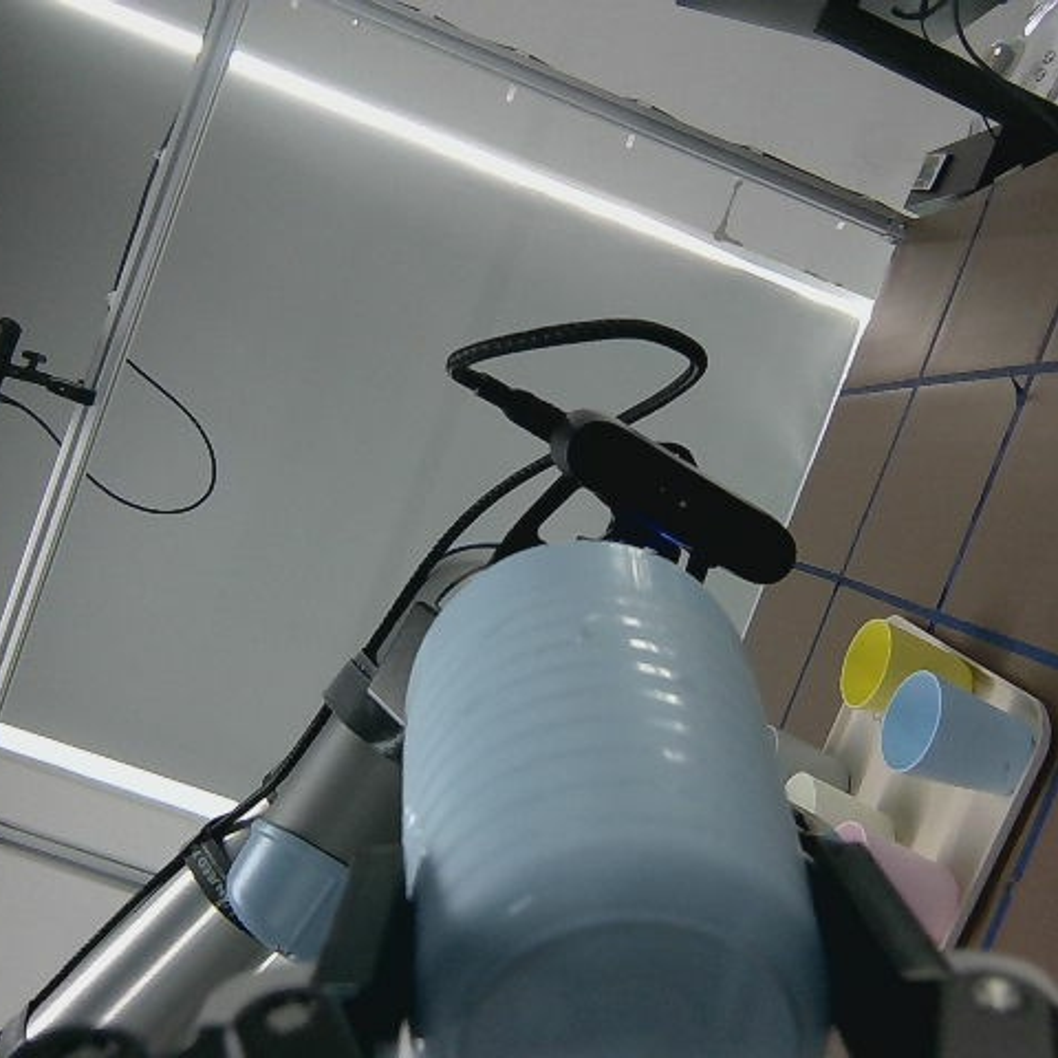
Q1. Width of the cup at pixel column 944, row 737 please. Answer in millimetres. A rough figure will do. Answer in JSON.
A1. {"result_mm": 64}

